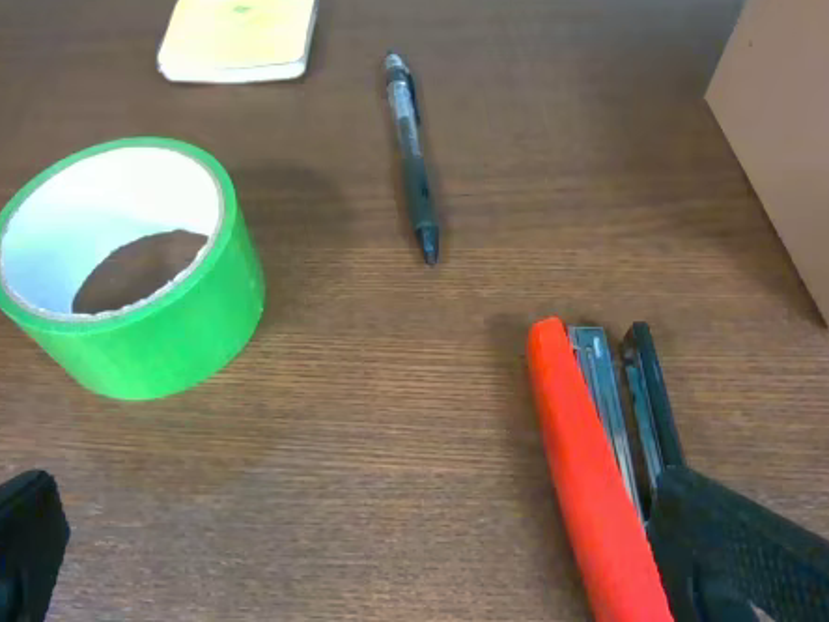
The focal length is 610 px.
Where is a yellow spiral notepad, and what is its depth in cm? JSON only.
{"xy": [241, 23], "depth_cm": 34.9}
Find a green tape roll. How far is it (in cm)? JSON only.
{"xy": [142, 185], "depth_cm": 24.5}
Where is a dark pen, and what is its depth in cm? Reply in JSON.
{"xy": [398, 81], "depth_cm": 31.2}
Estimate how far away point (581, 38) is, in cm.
33.2
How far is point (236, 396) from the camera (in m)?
0.23
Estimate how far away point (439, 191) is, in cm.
27.6
